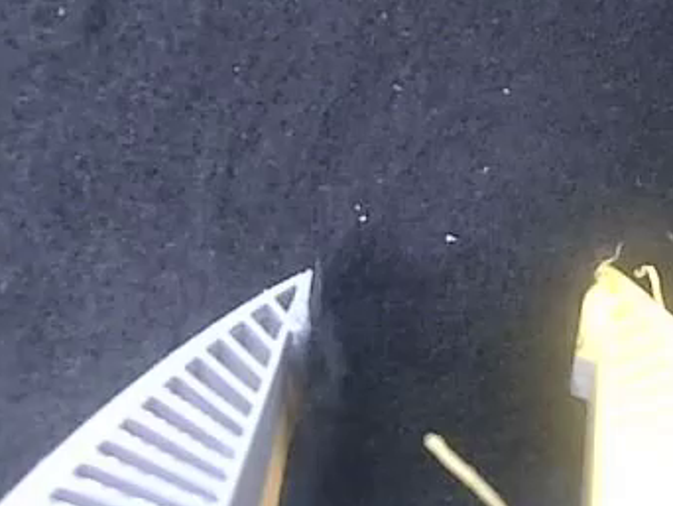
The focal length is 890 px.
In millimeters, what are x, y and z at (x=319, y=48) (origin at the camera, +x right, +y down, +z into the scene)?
(-3, -31, 133)

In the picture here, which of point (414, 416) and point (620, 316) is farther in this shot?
point (414, 416)

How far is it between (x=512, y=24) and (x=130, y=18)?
57 mm

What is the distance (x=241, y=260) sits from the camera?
0.13m

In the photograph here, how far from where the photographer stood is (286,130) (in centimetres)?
13.3

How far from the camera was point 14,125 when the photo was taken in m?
0.13

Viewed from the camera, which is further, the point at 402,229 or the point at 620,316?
the point at 402,229

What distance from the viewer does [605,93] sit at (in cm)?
13.3

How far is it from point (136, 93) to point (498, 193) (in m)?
0.06

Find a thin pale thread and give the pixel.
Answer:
(496, 503)

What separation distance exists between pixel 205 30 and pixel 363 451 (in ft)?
0.22

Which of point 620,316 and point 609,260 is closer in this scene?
point 620,316

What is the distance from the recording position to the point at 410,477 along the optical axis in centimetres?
13.3

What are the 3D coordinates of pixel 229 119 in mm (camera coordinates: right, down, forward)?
(-16, -20, 133)

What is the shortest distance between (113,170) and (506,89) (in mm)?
59

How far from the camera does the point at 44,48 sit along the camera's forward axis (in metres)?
0.13

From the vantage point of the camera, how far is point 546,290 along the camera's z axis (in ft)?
0.44

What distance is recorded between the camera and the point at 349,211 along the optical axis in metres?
0.13
